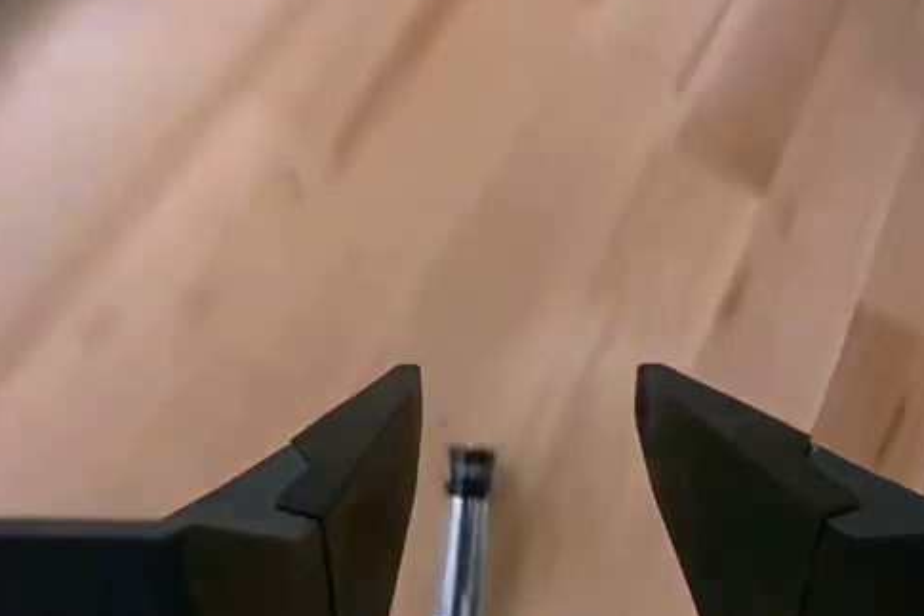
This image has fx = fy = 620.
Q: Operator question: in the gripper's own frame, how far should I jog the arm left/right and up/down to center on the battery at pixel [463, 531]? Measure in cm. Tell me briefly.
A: Shift 1.6 cm left and 7.1 cm down.
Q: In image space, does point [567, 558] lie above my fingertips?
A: No.
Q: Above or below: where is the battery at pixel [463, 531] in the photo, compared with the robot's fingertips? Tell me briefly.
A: In the photo, the battery at pixel [463, 531] is below the robot's fingertips.
